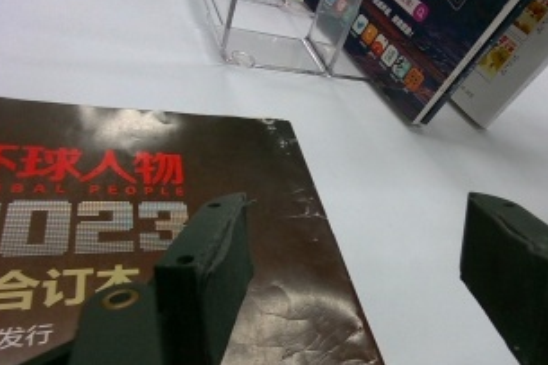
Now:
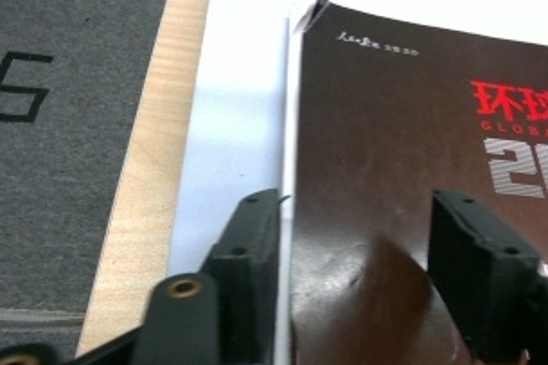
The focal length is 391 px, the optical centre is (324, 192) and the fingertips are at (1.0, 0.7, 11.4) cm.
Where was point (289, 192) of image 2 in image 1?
out of view
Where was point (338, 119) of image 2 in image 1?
out of view
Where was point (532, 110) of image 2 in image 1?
[29, 167]
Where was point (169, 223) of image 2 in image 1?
out of view
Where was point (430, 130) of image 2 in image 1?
out of view
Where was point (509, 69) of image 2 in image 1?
[21, 129]
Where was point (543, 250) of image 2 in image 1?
out of view
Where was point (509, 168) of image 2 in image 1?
out of view
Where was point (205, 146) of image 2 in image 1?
out of view
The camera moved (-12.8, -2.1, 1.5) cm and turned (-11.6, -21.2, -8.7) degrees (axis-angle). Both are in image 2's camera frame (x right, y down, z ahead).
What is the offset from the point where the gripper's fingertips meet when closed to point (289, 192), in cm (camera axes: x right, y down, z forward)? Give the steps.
Match in image 1: out of view, so can't triangulate
Estimated depth: about 11.6 cm
Right of the camera = (x - centre x) * depth / focal length = (289 - 324) * 11.6 / 391 = -1.0 cm
Down from the camera = (y - centre y) * depth / focal length = (192 - 192) * 11.6 / 391 = 0.0 cm
Offset = (right, down, depth) - fingertips = (-1.0, 0.0, 11.6) - (1.0, 0.7, 11.4) = (-2.0, -0.7, 0.2) cm
Would closing now pinch that exact spot? maybe
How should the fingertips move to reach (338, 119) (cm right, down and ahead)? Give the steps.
Match in image 1: out of view, so can't triangulate
Estimated depth: about 13.3 cm
Right of the camera = (x - centre x) * depth / focal length = (338 - 324) * 13.3 / 391 = 0.5 cm
Down from the camera = (y - centre y) * depth / focal length = (119 - 192) * 13.3 / 391 = -2.5 cm
Offset = (right, down, depth) - fingertips = (0.5, -2.5, 13.3) - (1.0, 0.7, 11.4) = (-0.5, -3.2, 1.9) cm
Would closing now pinch that exact spot? no
